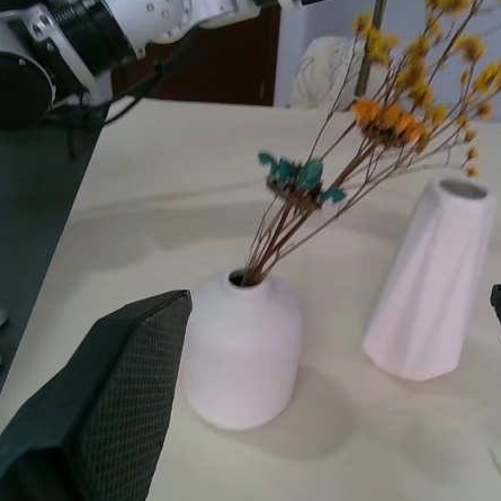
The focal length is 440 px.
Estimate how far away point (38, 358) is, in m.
0.301
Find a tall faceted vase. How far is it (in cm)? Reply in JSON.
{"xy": [430, 274], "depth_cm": 28.4}
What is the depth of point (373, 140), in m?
0.214
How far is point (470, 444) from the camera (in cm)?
29.8
